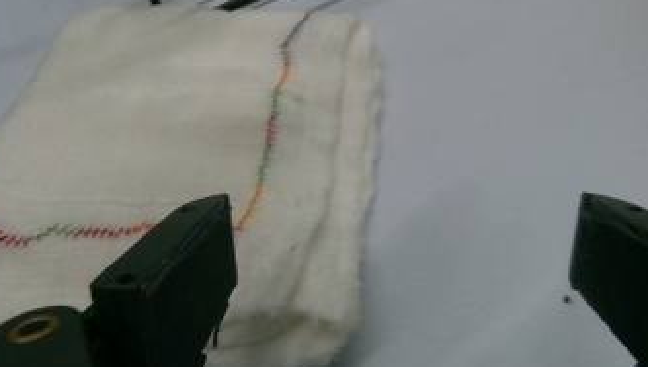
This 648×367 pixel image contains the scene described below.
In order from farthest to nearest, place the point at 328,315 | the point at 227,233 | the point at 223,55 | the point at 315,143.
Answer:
the point at 223,55 → the point at 315,143 → the point at 328,315 → the point at 227,233

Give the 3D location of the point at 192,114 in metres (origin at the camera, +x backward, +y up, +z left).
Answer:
(-0.169, 0.027, 0.051)

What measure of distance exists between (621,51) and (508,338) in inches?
6.30

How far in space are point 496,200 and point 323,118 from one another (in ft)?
0.245

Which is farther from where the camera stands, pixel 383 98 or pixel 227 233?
pixel 383 98

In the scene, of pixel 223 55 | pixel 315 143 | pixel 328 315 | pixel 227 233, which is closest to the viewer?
pixel 227 233

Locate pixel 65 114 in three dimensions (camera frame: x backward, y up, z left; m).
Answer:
(-0.184, 0.029, 0.107)

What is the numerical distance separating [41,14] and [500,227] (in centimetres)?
24.0

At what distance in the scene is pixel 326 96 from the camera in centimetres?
17.1

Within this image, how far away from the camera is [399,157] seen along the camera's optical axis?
17.2 cm

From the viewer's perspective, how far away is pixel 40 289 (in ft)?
0.481

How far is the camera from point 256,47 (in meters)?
0.184

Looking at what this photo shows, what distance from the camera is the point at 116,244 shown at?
0.145 meters

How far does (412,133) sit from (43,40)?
18.2 centimetres

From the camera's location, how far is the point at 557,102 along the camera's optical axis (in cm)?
18.4

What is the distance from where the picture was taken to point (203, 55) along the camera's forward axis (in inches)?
7.28

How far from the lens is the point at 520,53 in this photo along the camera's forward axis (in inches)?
7.89

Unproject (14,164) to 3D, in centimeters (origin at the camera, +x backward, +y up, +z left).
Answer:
(-17.4, 0.7, 12.0)

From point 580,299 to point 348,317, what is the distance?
8.2 cm

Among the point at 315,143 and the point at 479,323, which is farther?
the point at 315,143

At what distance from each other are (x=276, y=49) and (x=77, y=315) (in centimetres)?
13.9

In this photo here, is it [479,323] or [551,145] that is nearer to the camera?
[479,323]

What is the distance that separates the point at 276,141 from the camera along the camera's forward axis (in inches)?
6.25
